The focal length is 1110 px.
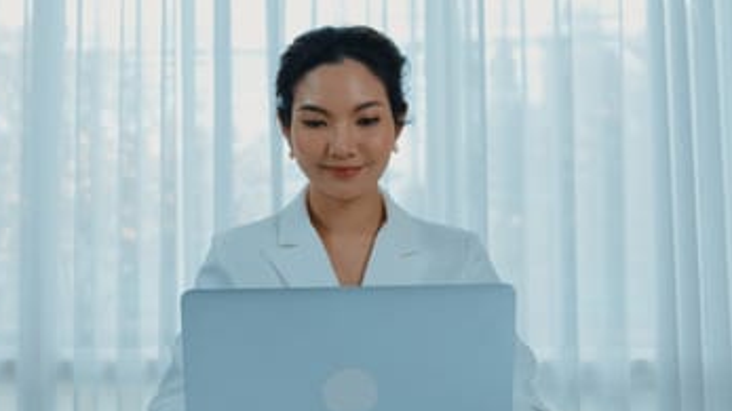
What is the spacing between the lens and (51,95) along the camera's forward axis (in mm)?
2929

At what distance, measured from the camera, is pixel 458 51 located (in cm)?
294

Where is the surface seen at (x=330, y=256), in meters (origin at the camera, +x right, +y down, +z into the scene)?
(-0.07, 0.10, 2.16)

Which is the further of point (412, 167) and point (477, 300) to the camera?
point (412, 167)

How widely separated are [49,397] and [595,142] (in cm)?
158

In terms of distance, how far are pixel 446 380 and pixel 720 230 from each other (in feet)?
6.26

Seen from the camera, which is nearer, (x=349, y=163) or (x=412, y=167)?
(x=349, y=163)

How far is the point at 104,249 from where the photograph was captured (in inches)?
115

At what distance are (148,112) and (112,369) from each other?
2.27ft

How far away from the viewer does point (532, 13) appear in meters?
2.96

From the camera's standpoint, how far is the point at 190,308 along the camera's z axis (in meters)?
1.19

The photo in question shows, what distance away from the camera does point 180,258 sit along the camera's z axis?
2914mm

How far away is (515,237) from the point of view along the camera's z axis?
292cm

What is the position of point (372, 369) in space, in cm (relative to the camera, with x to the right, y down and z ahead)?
(1, 17, 119)

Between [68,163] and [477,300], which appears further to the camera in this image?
[68,163]

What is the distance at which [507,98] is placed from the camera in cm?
294

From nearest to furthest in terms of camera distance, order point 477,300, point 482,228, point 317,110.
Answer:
1. point 477,300
2. point 317,110
3. point 482,228

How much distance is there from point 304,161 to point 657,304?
47.6 inches

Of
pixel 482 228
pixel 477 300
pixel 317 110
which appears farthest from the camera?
pixel 482 228

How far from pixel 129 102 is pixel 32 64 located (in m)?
0.29

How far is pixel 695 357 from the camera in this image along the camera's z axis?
293 centimetres

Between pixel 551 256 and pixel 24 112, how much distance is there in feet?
4.74

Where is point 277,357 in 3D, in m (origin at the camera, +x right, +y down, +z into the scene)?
(-0.09, 0.16, 1.19)
